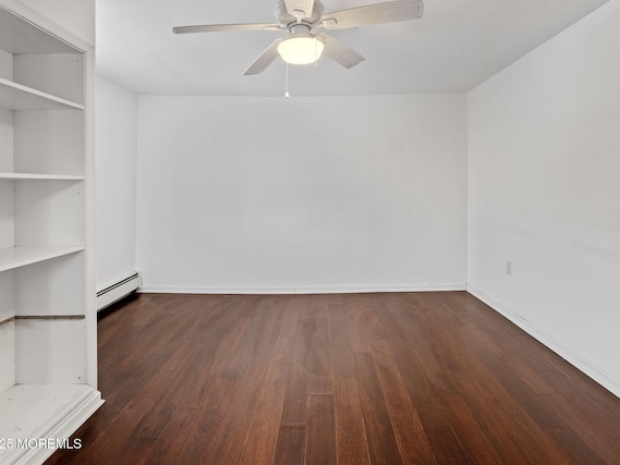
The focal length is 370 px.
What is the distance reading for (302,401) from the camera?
7.13 ft

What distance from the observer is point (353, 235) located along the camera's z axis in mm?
4583

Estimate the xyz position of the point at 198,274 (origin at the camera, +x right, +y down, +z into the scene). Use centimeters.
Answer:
(-136, 52, 461)

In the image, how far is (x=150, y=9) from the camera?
241 cm

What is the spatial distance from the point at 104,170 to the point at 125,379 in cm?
233

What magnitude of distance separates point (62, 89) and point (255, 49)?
1525 millimetres

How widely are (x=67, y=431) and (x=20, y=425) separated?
198 mm

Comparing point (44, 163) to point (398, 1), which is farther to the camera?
point (44, 163)

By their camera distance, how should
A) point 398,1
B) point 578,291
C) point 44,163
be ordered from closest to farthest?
point 398,1 < point 44,163 < point 578,291

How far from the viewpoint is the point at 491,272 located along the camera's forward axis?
154 inches

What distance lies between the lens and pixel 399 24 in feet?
8.42

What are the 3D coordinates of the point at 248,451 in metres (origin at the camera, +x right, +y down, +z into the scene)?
(-0.28, 1.02, 1.74)

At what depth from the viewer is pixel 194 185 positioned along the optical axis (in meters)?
4.56

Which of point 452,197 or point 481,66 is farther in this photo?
point 452,197

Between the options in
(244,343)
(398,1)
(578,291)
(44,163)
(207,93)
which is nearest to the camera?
(398,1)

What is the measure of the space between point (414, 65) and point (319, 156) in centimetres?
152

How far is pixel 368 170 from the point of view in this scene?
179 inches

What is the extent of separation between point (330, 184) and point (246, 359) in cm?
248

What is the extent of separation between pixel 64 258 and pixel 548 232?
334 centimetres

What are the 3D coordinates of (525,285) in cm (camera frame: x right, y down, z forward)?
(191, 47, 323)

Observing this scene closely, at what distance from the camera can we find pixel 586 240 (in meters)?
2.47

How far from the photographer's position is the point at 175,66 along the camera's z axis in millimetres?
3500

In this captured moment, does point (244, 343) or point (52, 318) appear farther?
point (244, 343)
